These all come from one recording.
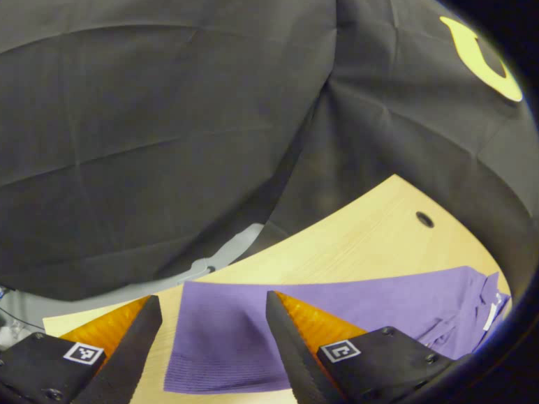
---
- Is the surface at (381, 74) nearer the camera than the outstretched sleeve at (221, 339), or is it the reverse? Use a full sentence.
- Between the surface at (381, 74) and the outstretched sleeve at (221, 339), the lens is nearest to the outstretched sleeve at (221, 339).
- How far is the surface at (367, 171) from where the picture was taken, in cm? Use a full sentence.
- As far as I can tell, the surface at (367, 171) is 79.3 centimetres from the camera.
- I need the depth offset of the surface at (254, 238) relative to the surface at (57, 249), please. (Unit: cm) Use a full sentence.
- The depth of the surface at (254, 238) exceeds that of the surface at (57, 249) by 67.5 centimetres.
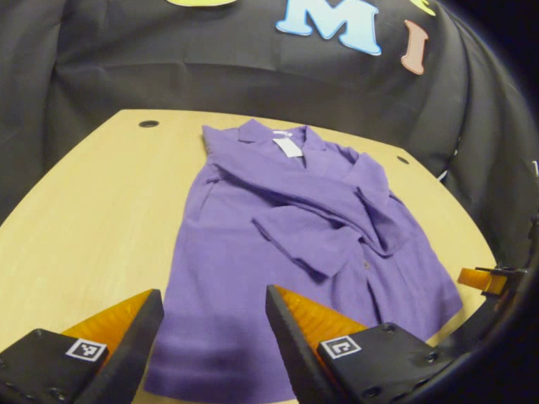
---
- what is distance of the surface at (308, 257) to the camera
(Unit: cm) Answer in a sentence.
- The distance from the camera to the surface at (308, 257) comes out to 26.6 centimetres.
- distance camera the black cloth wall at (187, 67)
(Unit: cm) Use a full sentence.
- The depth at the black cloth wall at (187, 67) is 59.5 centimetres.
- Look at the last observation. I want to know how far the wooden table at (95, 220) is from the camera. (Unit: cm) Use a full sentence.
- Along the camera's viewing axis, the wooden table at (95, 220) is 23.5 centimetres out.
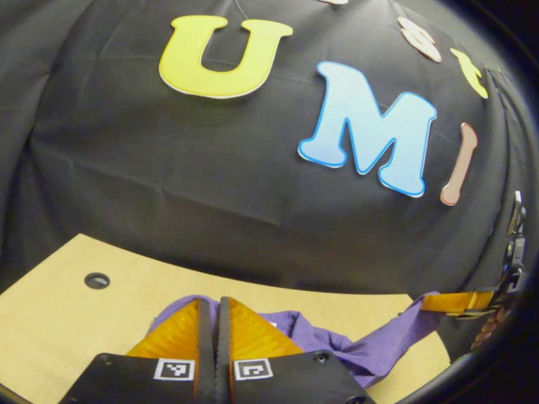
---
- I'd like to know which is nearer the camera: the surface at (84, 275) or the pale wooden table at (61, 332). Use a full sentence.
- From the camera's viewpoint, the closer of the surface at (84, 275) and the pale wooden table at (61, 332) is the pale wooden table at (61, 332).
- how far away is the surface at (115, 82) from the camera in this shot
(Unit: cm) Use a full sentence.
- The estimated depth of the surface at (115, 82) from the camera is 44.7 centimetres.
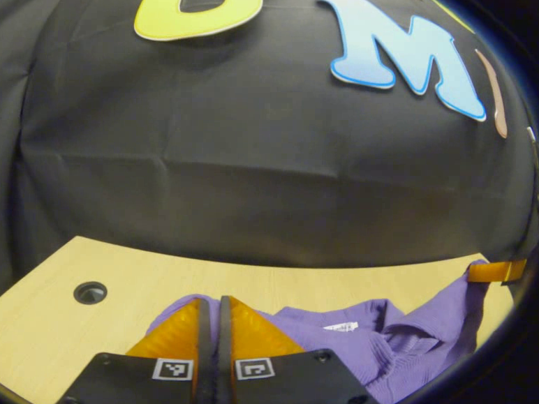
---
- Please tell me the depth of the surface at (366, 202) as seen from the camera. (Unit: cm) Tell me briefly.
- The surface at (366, 202) is at a depth of 39.5 centimetres.
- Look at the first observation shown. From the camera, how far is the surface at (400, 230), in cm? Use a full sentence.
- From the lens, the surface at (400, 230) is about 33.8 centimetres away.
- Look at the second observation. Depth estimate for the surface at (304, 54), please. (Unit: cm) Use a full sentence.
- The distance from the camera to the surface at (304, 54) is 60.9 centimetres.
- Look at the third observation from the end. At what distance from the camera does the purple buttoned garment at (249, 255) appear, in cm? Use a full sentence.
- Measured from the camera, the purple buttoned garment at (249, 255) is 26.4 centimetres away.
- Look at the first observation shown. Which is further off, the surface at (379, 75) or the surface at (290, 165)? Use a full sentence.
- Of the surface at (379, 75) and the surface at (290, 165), the one with the larger depth is the surface at (290, 165).
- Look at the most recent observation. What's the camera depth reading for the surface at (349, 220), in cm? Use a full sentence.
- Seen from the camera, the surface at (349, 220) lies at a depth of 41.0 centimetres.
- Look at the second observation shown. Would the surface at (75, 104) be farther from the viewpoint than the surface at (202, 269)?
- Yes.
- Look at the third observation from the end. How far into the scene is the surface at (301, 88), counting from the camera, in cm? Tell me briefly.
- The surface at (301, 88) sits 69.8 centimetres from the camera.
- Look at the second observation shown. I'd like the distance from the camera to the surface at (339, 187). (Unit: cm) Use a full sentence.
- The distance between the lens and the surface at (339, 187) is 37.5 centimetres.
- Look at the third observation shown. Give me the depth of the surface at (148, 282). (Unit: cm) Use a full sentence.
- The range from the camera to the surface at (148, 282) is 41.3 centimetres.
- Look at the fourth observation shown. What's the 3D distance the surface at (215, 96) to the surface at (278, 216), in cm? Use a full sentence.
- From the surface at (215, 96) to the surface at (278, 216) it is 26.8 centimetres.
